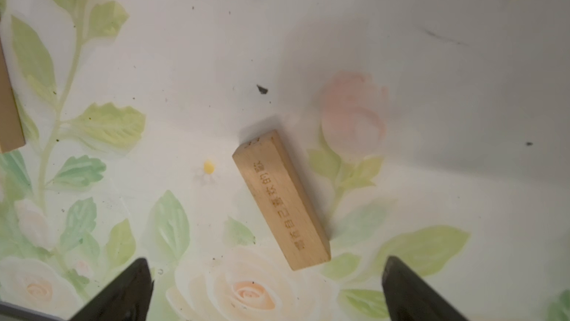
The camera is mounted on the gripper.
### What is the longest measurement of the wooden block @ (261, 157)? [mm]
80 mm

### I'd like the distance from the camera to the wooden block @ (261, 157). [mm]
136 mm

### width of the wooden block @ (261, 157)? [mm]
28 mm

